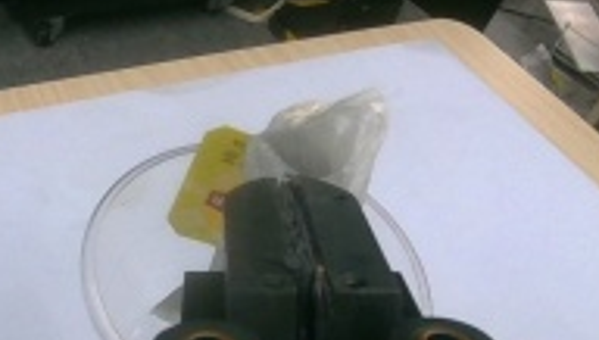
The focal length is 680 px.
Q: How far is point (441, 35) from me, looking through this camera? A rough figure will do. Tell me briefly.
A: That's 45 cm.
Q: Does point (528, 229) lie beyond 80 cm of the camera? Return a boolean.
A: False
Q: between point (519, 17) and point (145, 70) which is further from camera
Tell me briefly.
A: Point (519, 17) is farther.
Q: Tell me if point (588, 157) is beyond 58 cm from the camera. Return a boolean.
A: False
